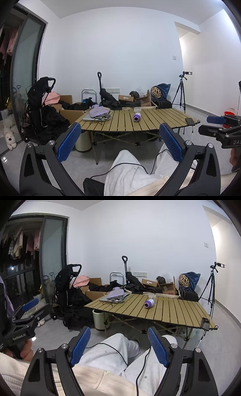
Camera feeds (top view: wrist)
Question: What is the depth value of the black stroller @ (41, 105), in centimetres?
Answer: 81.6 cm

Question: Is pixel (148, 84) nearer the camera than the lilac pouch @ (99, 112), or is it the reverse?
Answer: the lilac pouch @ (99, 112)

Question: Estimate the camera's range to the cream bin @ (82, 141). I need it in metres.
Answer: 0.893 m

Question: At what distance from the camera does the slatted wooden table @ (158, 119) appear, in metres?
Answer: 0.788 m

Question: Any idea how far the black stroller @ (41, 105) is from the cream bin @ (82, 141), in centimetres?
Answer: 67.9 cm

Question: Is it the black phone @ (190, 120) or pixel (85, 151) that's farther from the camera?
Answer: pixel (85, 151)

